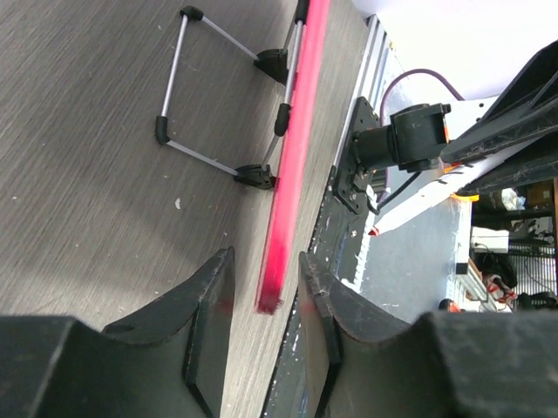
What's the 3D distance the spot at pixel (x=450, y=205) to the spot at pixel (x=518, y=89) in centimeters? Answer in JSON. Answer: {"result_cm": 79.6}
In this image, is the spot at pixel (x=191, y=346) over 3 cm away from the camera? Answer in JSON. Answer: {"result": true}
How far into the scene is the spot at pixel (x=518, y=89), counting from the camera in centimeters? Answer in JSON. Answer: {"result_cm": 18.7}
What's the z-distance of the spot at pixel (x=125, y=175) from the camera in centimeters? Answer in JSON. Answer: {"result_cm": 31.6}
What is the direct line distance between the spot at pixel (x=125, y=175) and the spot at pixel (x=118, y=178) in centimeters? Answer in JSON. Answer: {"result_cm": 0.7}
Determine the distance from the spot at pixel (x=191, y=346) to the spot at pixel (x=468, y=208). [centimeters] Answer in JSON. Answer: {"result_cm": 110.4}
Ranking the spot at pixel (x=468, y=208) and the spot at pixel (x=264, y=98) by distance from the camera, which comes out farther? Answer in JSON. Answer: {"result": "spot at pixel (x=468, y=208)"}
